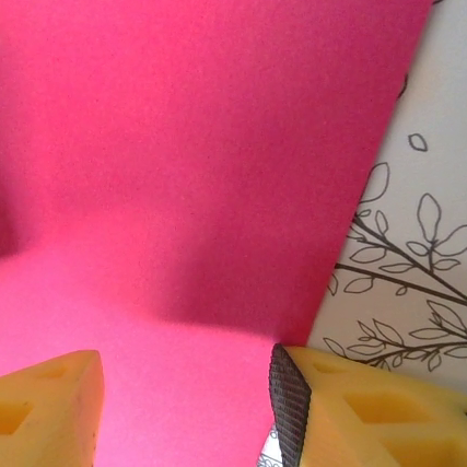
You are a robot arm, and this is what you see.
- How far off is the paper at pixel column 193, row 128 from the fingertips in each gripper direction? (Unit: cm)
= right: 0.1, then up: 4.9, then forward: 1.4
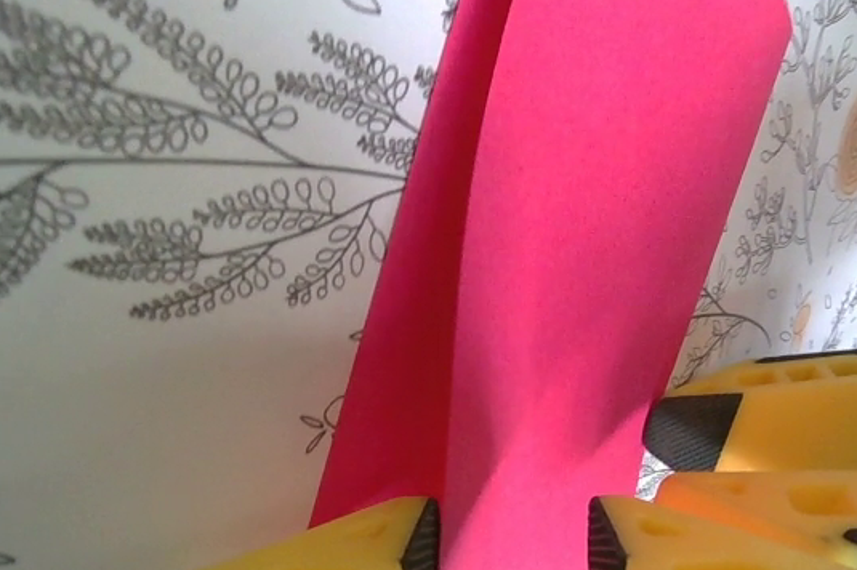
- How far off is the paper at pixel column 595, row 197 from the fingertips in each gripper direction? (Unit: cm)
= right: 1.5, then up: 3.6, then forward: 4.6
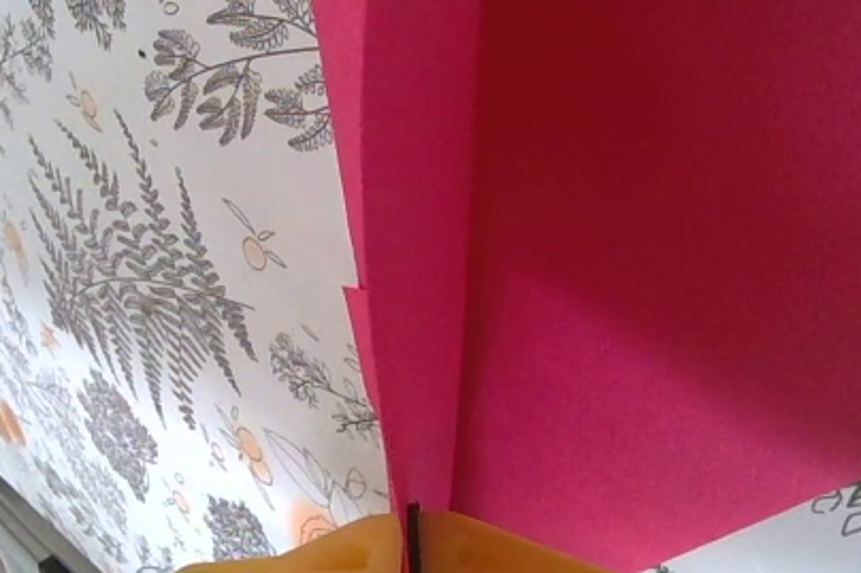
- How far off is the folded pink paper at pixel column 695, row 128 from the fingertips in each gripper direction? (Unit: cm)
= right: 3.1, then up: 4.4, then forward: 1.8
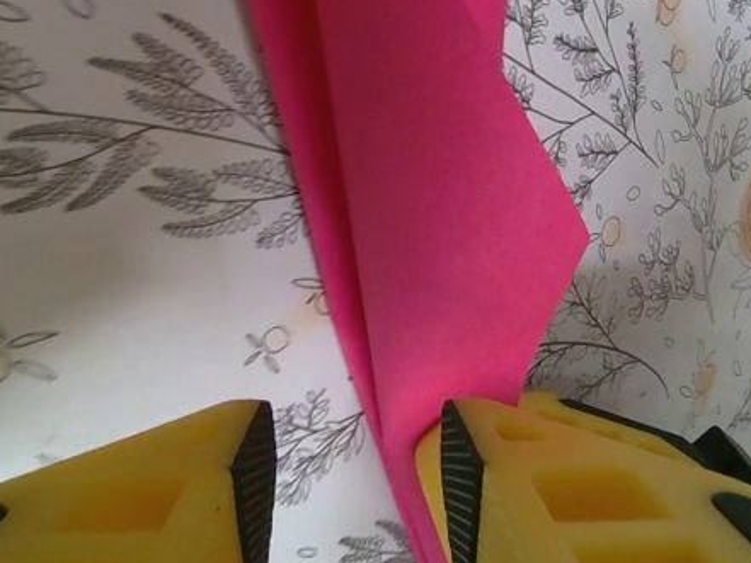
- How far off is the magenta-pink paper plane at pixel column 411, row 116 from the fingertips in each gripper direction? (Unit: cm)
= right: 0.9, then up: 3.4, then forward: 3.5
